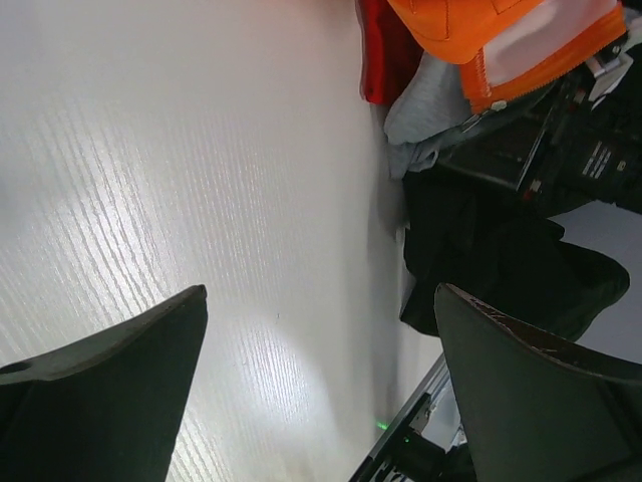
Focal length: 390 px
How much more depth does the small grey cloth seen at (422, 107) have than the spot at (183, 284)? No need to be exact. 9 centimeters
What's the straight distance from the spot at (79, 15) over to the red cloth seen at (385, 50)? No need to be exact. 25 centimeters
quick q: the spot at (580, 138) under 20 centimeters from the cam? no
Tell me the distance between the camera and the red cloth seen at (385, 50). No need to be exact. 34 centimeters
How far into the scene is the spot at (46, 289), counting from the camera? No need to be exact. 18 centimeters
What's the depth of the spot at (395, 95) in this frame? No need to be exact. 37 centimeters
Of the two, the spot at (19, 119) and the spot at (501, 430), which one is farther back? the spot at (19, 119)
